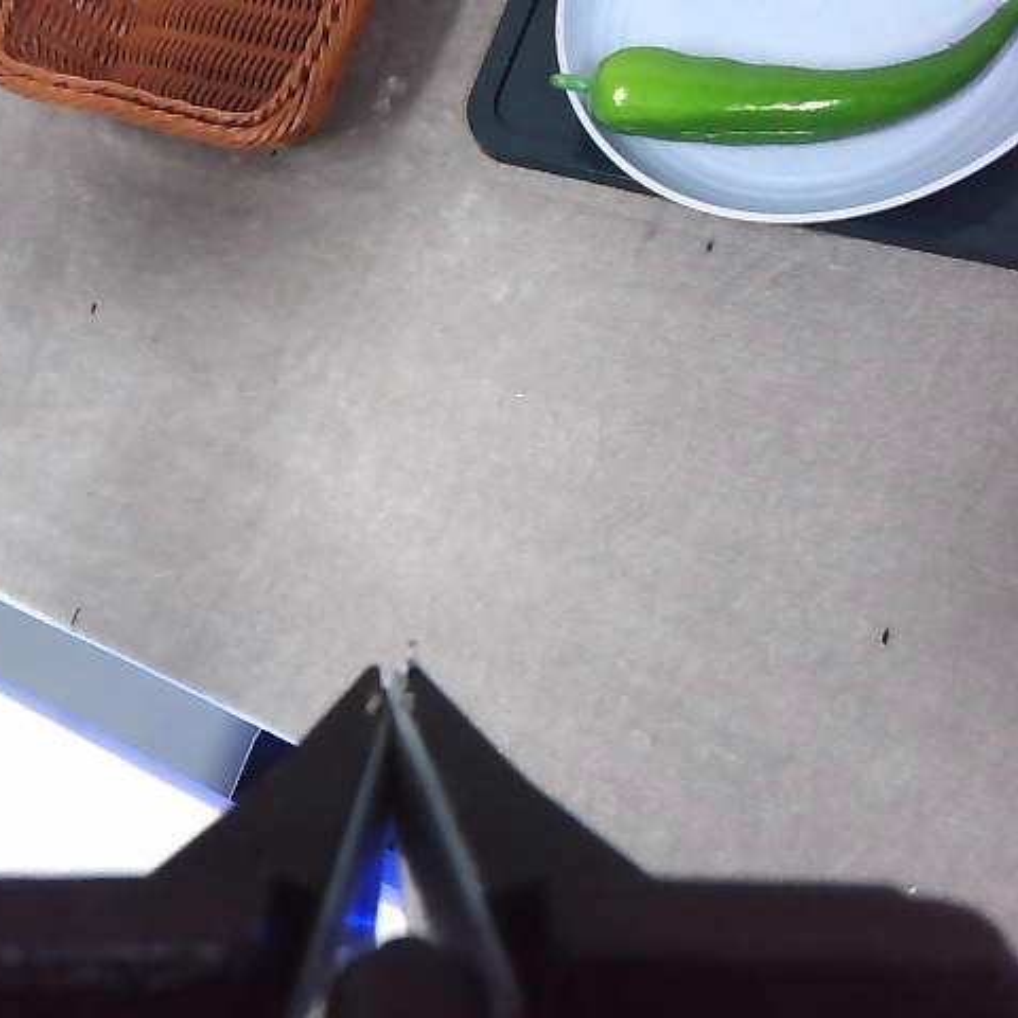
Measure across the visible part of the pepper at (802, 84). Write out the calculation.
Physical span ≈ 14.5 cm
Edge pixels: (592, 110), (992, 61)
Span in pixels = √((992 − 592)² + (110 − 61)²) = 403 px
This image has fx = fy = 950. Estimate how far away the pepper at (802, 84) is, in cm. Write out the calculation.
Distance = focal length × physical span / span in pixels = 950 × 14.5 / 403 = 34.2 cm
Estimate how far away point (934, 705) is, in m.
0.332
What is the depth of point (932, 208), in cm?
35.8
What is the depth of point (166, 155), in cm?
49.5
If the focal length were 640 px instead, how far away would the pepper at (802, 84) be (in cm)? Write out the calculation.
Distance = focal length × physical span / span in pixels = 640 × 14.5 / 403 = 23.0 cm
